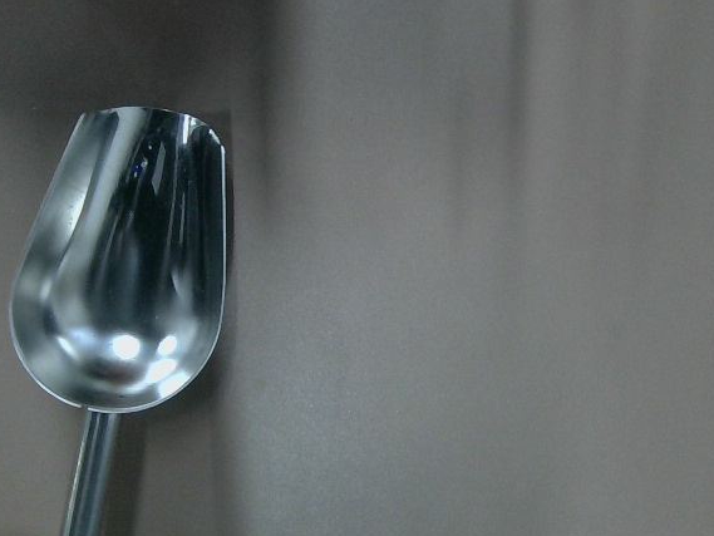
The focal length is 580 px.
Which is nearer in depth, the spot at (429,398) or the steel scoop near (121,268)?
The steel scoop near (121,268).
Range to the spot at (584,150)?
31.2 cm.
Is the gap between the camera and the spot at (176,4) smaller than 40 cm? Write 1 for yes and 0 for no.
1
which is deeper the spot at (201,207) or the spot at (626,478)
The spot at (626,478).
